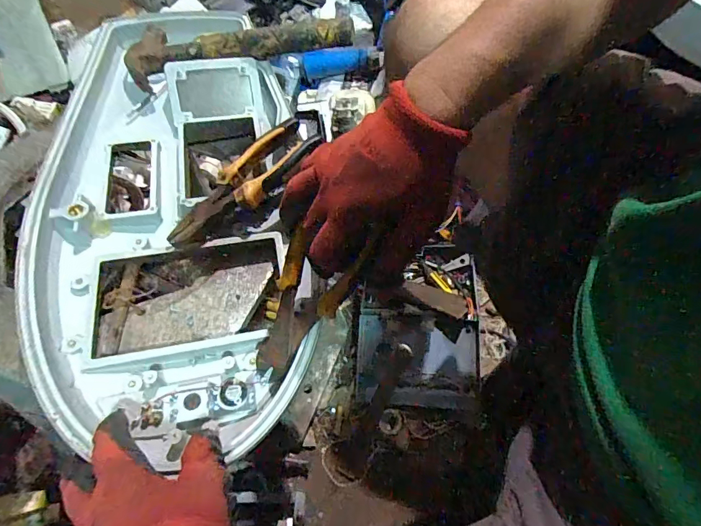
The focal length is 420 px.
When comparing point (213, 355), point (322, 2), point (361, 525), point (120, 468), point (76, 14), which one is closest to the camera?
point (120, 468)

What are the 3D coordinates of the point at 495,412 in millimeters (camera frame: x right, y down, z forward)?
(237, 244, 689)

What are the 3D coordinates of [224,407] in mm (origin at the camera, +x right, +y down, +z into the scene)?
(-106, 122, 355)

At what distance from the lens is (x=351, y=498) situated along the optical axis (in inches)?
25.38

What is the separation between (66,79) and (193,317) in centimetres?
109.4

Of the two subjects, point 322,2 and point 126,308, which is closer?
point 126,308

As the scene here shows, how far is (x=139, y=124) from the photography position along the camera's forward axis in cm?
53.2

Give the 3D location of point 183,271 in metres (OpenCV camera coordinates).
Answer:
(-0.179, 0.009, 0.450)

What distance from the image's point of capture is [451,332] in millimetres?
735

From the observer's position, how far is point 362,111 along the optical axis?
40.22 inches

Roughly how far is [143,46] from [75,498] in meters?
0.53

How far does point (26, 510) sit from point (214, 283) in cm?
48.2

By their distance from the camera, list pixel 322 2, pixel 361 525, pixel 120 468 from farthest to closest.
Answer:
pixel 322 2
pixel 361 525
pixel 120 468

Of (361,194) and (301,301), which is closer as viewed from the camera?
(361,194)

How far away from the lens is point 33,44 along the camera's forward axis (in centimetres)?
104.8

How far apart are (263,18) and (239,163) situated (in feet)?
2.83

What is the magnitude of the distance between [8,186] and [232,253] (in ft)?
0.97

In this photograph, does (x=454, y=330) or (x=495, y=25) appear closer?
(x=495, y=25)

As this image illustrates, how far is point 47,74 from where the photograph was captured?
1.11m

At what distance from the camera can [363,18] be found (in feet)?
3.74

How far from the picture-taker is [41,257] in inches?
16.02

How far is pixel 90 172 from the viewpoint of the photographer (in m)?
0.48

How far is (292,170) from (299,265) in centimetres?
14.5
